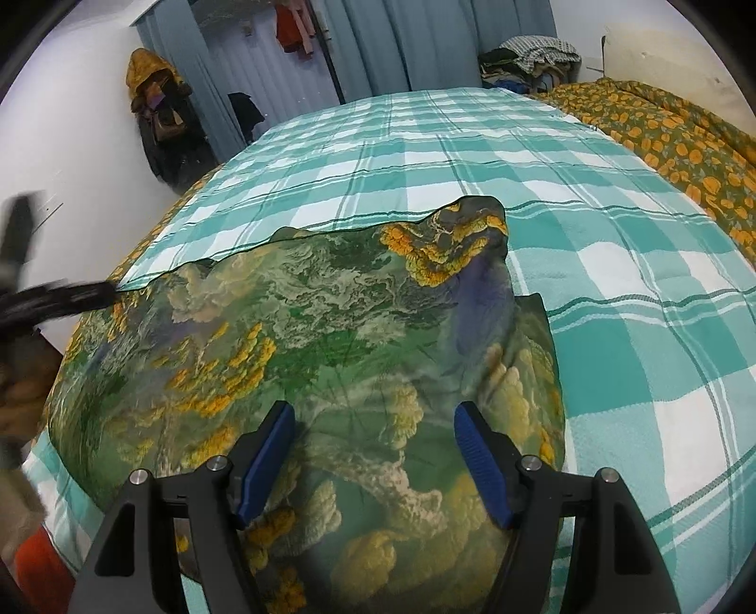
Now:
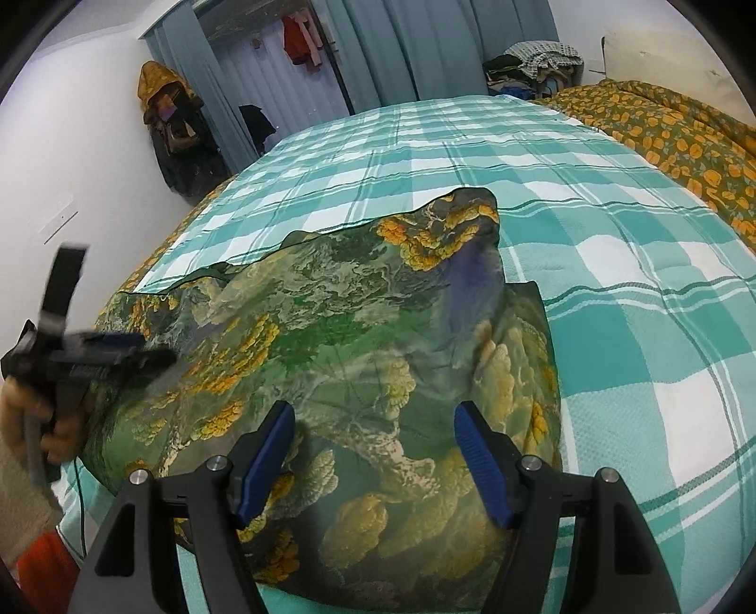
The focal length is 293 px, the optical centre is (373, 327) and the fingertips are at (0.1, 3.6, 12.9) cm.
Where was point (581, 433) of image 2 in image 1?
[583, 455]
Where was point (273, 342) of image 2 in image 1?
[269, 361]
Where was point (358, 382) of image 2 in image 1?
[363, 410]
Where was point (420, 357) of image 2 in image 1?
[427, 382]
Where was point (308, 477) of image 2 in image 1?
[309, 514]
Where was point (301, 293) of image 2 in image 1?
[297, 302]
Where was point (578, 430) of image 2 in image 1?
[580, 453]
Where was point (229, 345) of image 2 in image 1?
[217, 355]
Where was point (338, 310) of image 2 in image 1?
[339, 325]
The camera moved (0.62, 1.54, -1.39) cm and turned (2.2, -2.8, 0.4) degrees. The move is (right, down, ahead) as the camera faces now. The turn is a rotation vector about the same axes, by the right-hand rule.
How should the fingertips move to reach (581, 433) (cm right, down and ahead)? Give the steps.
Match in image 1: (583, 455)
Lens distortion: too large to triangulate
Depth ≈ 12.2 cm
Right of the camera ≈ 11.4 cm
Down from the camera ≈ 5.8 cm
Offset = (right, down, depth) − fingertips = (11.4, 5.8, 12.2) − (0.1, 3.6, 12.9) = (11.3, 2.2, -0.7) cm
Would the fingertips close on that exact spot? no
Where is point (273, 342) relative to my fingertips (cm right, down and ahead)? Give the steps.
Match in image 1: (269, 361)
Lens distortion: small
Corrected for the turn = (269, 361) rotated by (-2.2, 2.8, -0.4) degrees = (285, 372)
Disparity in y = 372 − 342 = 30 px
Pixels from centre = 372 − 327 = 45 px
Depth = (focal length × move down − pixels from centre × move ahead) / disparity = (293 × 1.54 − 45 × (-1.39)) / 30 = (451.22 − (-62.55)) / 30 = 513.77 / 30 = 17.1 cm
Right of the camera ≈ -6.1 cm
Down from the camera ≈ 0.9 cm
Offset = (right, down, depth) − fingertips = (-6.1, 0.9, 17.1) − (0.1, 3.6, 12.9) = (-6.2, -2.7, 4.2) cm
Would the fingertips close on that exact spot? no
